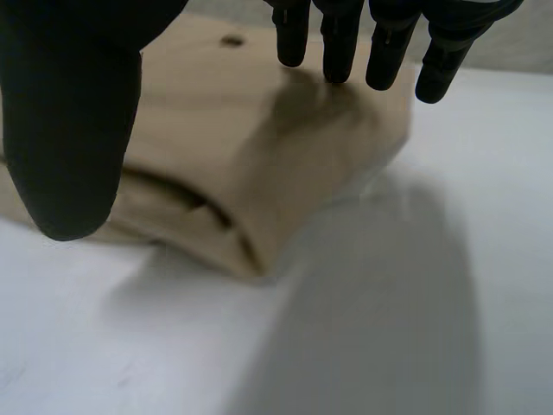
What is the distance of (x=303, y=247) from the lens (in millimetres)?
145

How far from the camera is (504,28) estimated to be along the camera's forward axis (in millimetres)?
509

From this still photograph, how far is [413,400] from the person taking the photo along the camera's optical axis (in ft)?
0.296

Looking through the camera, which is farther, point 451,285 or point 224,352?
point 451,285

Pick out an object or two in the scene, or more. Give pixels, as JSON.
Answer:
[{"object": "garment", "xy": [250, 148]}]

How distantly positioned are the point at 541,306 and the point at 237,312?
107mm

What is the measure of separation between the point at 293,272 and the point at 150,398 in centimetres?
6.4

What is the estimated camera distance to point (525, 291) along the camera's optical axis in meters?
0.125

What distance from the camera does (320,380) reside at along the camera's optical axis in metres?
0.095

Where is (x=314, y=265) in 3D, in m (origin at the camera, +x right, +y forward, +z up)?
(0.016, 0.136, -0.024)

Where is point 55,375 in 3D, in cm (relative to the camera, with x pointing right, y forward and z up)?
(-6.1, 9.5, -4.8)

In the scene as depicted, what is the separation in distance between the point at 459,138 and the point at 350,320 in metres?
0.205

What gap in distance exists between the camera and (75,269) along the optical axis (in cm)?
13.2

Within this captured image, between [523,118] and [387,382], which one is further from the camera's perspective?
[523,118]

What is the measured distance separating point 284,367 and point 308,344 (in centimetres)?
1.1

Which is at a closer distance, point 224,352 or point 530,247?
point 224,352

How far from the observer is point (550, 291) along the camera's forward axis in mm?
125

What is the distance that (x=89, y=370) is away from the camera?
9.6 cm
